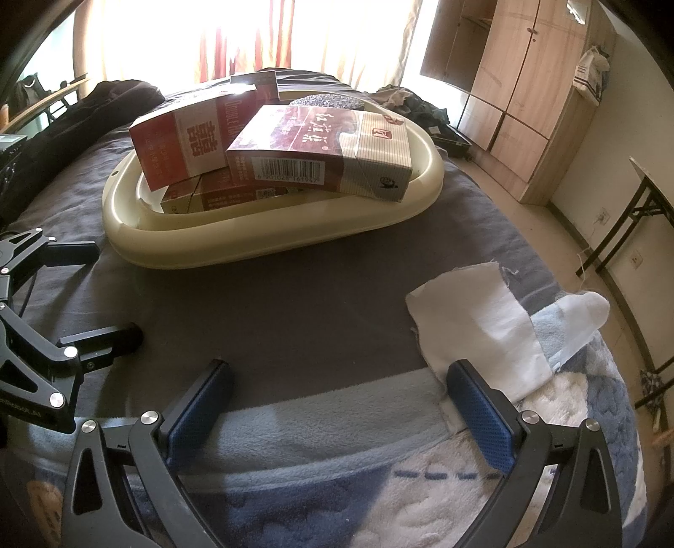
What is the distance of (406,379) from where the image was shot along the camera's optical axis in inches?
4.30

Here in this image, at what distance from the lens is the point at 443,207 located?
17.9 cm

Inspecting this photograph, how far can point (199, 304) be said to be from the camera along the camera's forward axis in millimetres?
124

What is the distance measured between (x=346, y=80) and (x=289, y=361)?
2149 millimetres

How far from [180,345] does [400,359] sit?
0.352ft

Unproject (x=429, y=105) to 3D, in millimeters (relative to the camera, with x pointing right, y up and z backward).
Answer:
(647, 1299, -1475)

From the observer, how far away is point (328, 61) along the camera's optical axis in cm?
137.2

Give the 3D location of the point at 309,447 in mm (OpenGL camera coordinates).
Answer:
(-11, -61, -86)

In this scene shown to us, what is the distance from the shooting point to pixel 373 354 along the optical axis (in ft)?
0.382

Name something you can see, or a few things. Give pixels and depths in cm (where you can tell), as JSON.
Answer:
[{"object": "maroon box", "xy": [320, 147]}, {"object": "upright red box", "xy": [189, 139]}, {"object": "white cloth", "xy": [484, 321]}, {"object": "wooden wardrobe", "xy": [526, 84]}, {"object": "blue-and-white blanket", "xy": [379, 497], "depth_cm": 7.0}]

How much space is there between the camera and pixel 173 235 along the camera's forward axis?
0.094m

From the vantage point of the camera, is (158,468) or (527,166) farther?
(527,166)

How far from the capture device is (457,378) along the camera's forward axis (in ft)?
0.322

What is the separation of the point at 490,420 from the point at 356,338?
0.231 ft

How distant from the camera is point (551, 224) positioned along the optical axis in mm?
1253

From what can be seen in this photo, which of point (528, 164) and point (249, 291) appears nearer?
point (249, 291)

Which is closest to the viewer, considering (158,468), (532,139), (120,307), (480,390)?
(158,468)

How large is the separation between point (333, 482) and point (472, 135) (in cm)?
206.1
